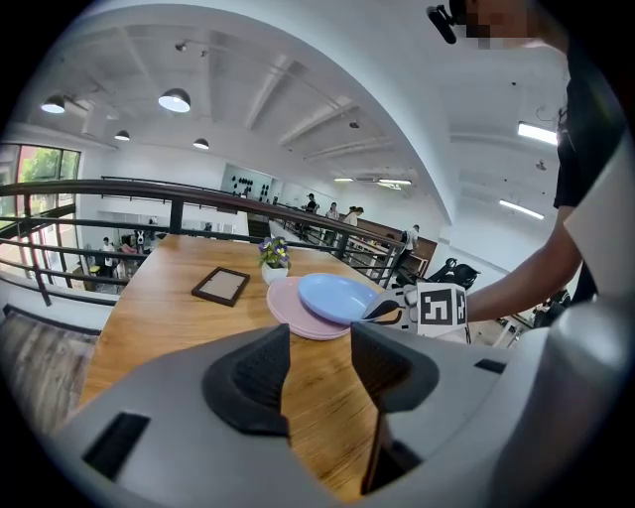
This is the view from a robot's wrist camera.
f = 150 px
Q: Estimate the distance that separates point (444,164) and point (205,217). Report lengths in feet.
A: About 20.4 ft apart.
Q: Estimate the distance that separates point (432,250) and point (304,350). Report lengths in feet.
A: About 17.8 ft apart.
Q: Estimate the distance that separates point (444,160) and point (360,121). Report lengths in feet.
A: About 6.5 ft apart.
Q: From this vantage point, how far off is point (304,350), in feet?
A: Looks like 0.9 ft.
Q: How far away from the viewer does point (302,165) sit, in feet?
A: 18.4 ft.
